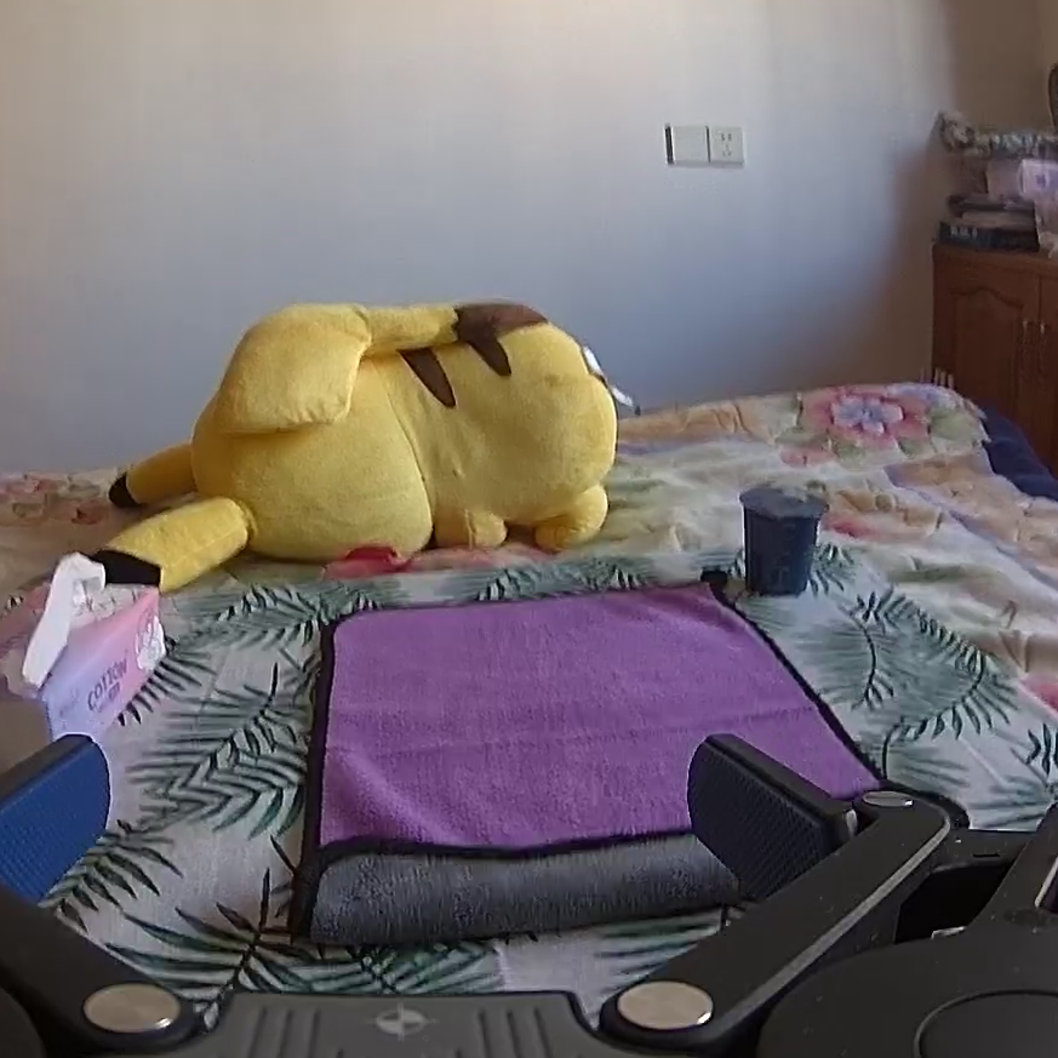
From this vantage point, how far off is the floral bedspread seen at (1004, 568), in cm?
Roughly 65.1 cm.

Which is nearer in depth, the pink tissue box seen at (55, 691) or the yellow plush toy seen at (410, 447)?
The pink tissue box.

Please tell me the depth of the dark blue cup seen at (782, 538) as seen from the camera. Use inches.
Roughly 23.5 in.

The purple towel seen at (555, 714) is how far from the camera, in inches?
Roughly 18.9 in.

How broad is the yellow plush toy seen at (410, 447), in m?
Roughly 0.221 m.

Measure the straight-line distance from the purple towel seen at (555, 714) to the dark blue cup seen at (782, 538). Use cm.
Roughly 23.7 cm.

